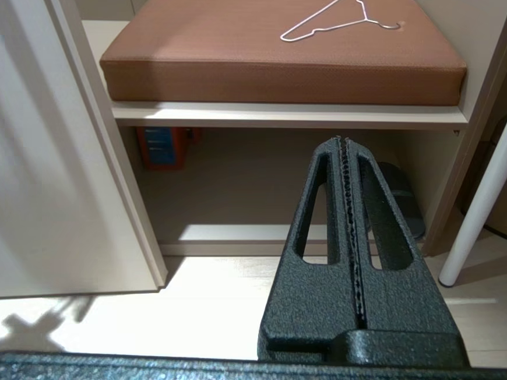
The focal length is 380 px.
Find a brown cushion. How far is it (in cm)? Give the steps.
Position in the image: (198, 51)
Opposite edges: (111, 43), (452, 48)
Size in pixels = √((452 - 111)² + (48 - 43)²) = 341 px
Actual size ≈ 66.4 cm
Distance = focal length × actual size / size in pixels = 380 × 66.4 / 341 = 74.0 cm
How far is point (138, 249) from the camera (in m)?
0.779
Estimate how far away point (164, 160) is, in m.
1.103
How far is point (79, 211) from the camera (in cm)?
70.1
